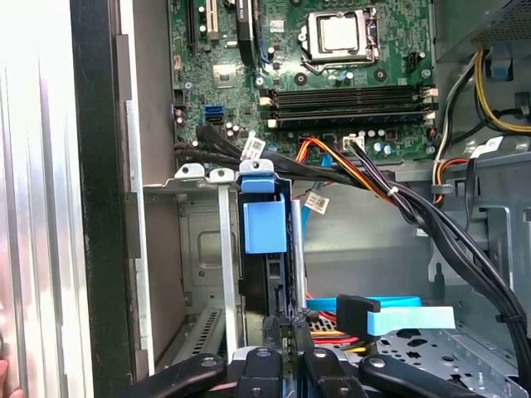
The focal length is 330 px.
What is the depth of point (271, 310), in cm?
17.3
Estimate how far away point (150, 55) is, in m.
0.246
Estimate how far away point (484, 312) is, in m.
0.263
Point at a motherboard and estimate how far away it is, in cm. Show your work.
Position in the image: (280, 72)
Edges: (173, 80), (432, 80)
Size in the image = 432 - 173 = 259 px
Real size ≈ 24.3 cm
Depth = focal length · real size / size in the image = 330 · 24.3 / 259 = 31.0 cm
